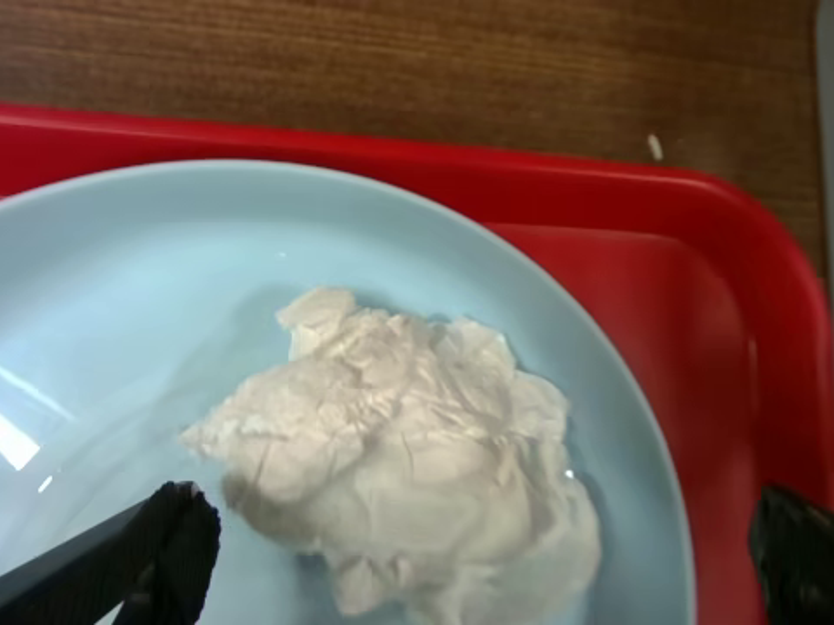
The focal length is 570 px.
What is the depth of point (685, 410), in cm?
15.9
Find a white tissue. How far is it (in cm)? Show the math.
Location: (388, 441)
Edges: (327, 560), (515, 362)
Apparent size = sqrt((515 - 327)**2 + (560 - 362)**2) = 273 px
True size ~ 5.7 cm
Distance from the camera = focal length * true size / apparent size = 570 * 5.7 / 273 = 11.9 cm
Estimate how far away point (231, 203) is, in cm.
11.6
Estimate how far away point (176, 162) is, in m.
0.113
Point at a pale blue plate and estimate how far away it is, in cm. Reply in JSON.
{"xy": [113, 280], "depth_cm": 11.6}
